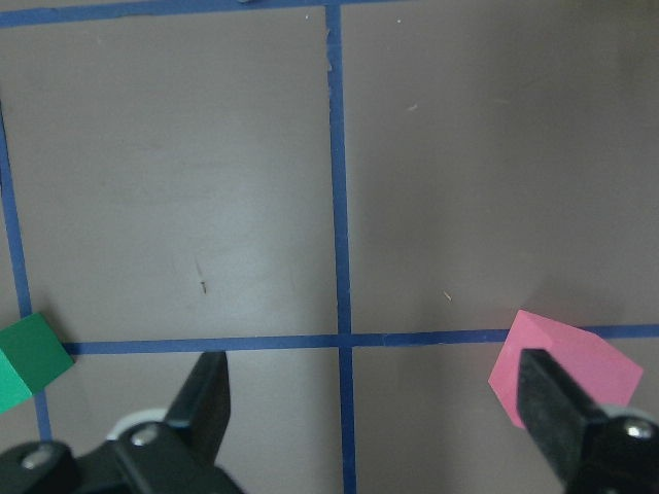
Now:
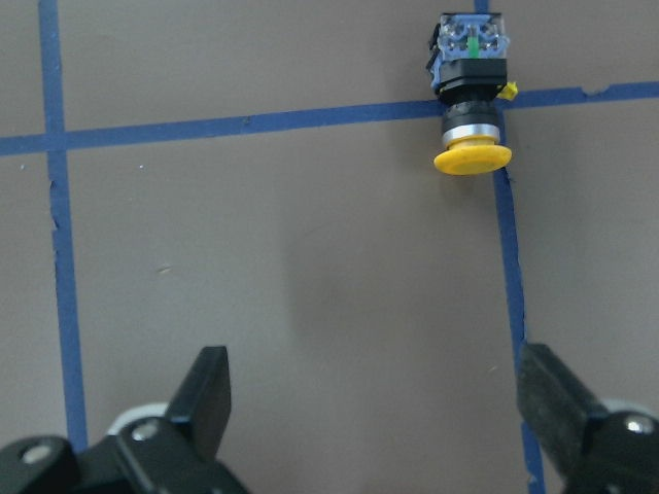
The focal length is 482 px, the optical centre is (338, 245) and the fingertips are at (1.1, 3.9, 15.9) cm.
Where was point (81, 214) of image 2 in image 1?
[351, 59]
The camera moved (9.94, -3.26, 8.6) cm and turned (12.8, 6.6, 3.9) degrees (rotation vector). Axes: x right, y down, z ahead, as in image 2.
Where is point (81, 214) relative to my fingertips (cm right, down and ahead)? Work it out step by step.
In image 1: (351, 59)
Lens distortion: small
With the camera's turn undone = (351, 59) rotated by (-12.8, -6.6, -3.9) degrees = (288, 176)
Parallax in x = 288 - 81 = 207 px
Pixels from centre = 288 - 338 = -50 px
Depth = (focal length · move right - pixels from centre · move ahead) / parallax = (482 · 9.94 - (-50) · 8.6) / 207 = (4791.08 - (-430)) / 207 = 5221.08 / 207 = 25.2 cm
Right of the camera = (x - centre x) · depth / focal length = (81 - 338) · 25.2 / 482 = -13.4 cm
Down from the camera = (y - centre y) · depth / focal length = (214 - 245) · 25.2 / 482 = -1.6 cm
Offset = (right, down, depth) - fingertips = (-13.4, -1.6, 25.2) - (1.1, 3.9, 15.9) = (-14.5, -5.5, 9.3) cm
Would the fingertips close on that exact spot? no
